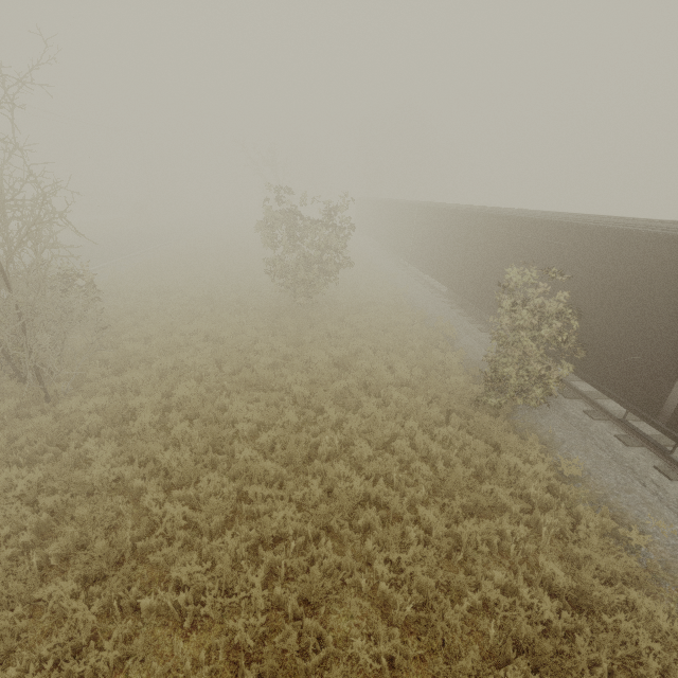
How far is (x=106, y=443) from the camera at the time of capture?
7.12 meters

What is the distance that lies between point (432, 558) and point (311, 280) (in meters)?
11.5

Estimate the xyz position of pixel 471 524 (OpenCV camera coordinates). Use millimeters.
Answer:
(2398, 3353, 6113)

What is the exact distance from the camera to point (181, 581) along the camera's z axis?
497cm

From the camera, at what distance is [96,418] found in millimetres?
7820

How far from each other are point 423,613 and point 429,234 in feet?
60.3

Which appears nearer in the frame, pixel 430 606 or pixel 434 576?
pixel 430 606

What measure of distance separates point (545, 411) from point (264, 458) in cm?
775

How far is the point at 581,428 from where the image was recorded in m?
8.85

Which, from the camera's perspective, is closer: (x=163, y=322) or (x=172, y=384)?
(x=172, y=384)

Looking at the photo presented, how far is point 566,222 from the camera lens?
31.1 feet

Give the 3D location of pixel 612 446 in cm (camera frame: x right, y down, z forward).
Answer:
(658, 258, 814)

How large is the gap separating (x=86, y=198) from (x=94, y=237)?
33294 millimetres

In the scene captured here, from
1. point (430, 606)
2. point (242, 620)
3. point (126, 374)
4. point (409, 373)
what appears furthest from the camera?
point (409, 373)

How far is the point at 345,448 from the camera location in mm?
8281

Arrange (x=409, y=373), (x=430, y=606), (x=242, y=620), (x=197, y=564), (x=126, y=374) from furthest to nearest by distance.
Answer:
(x=409, y=373)
(x=126, y=374)
(x=197, y=564)
(x=430, y=606)
(x=242, y=620)

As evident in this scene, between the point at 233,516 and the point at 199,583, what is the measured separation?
1.50 metres

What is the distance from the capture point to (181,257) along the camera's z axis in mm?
24250

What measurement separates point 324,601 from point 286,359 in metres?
8.20

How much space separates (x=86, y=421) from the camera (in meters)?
7.94

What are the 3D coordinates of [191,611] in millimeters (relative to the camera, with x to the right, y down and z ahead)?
(-2055, 3794, 4715)

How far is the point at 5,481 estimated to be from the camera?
6219mm

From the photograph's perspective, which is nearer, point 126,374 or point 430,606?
point 430,606
